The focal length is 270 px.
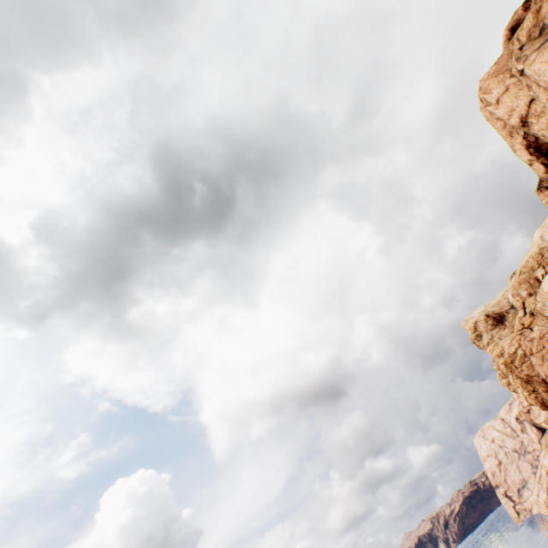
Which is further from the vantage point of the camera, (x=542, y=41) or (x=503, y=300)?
(x=503, y=300)

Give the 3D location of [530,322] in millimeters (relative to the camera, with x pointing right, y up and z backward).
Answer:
(48961, -9236, -52312)

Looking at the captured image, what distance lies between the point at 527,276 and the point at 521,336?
457 inches

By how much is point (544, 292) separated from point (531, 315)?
5.55 m

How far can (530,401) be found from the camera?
166 feet

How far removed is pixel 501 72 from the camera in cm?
1402

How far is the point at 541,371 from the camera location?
4666cm

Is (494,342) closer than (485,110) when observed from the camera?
No

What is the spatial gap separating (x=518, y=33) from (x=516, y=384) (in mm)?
62008

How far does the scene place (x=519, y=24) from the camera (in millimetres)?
16688

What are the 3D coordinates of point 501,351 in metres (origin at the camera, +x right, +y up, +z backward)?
(46.26, -15.77, -55.75)

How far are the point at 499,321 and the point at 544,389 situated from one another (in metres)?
16.4

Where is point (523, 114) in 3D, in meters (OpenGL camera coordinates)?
(12.38, 7.92, -13.59)

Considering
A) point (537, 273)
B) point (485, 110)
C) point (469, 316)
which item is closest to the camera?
point (485, 110)

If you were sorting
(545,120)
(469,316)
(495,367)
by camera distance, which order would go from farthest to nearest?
1. (469,316)
2. (495,367)
3. (545,120)

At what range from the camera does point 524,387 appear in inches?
1989

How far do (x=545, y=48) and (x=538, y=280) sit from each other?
5882cm

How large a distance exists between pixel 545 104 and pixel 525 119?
270 centimetres

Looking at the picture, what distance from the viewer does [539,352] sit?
1847 inches

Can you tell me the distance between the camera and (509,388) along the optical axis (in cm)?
5584

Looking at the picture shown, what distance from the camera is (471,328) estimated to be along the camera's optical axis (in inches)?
2581

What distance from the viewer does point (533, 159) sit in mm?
15055
